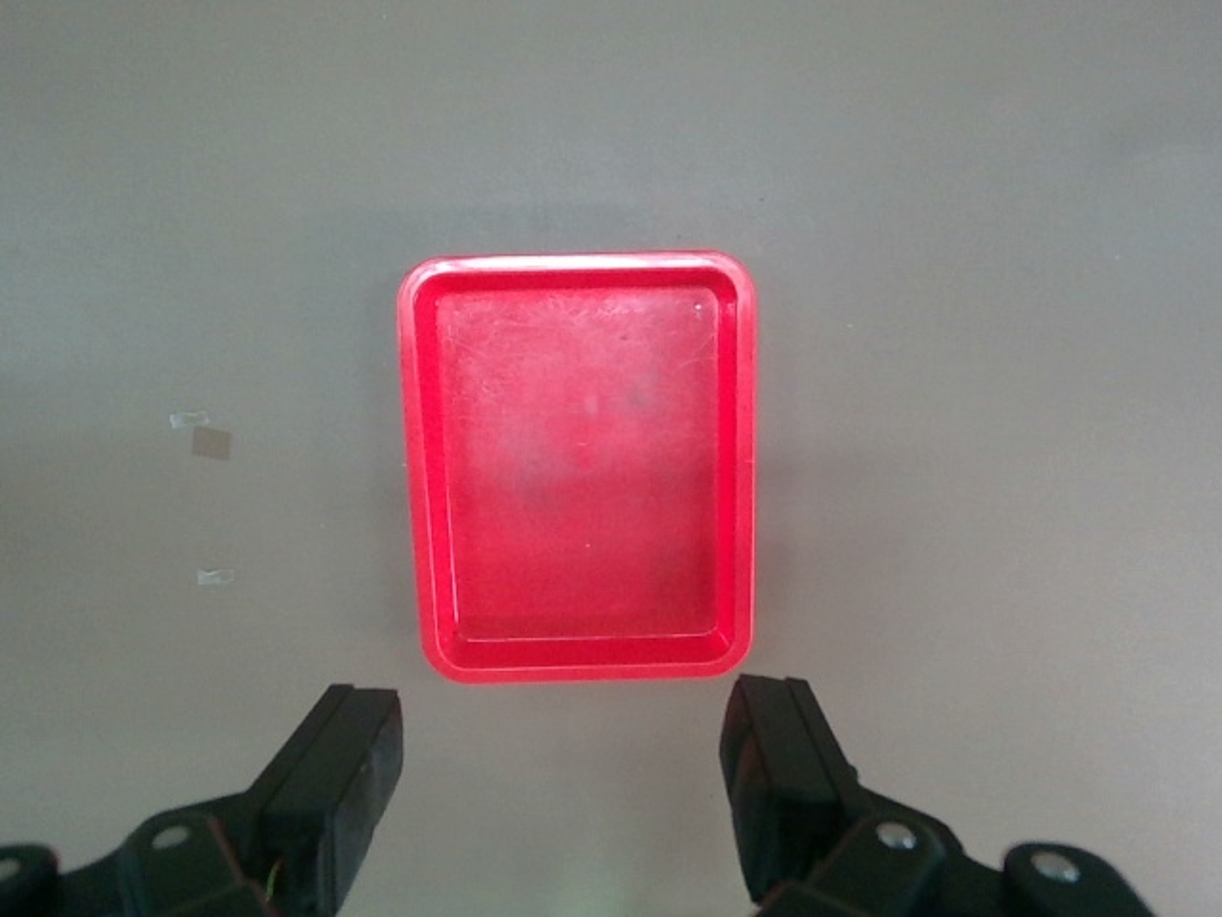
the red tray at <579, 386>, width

Approximately 26.3cm

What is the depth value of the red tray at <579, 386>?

Approximately 57.8cm

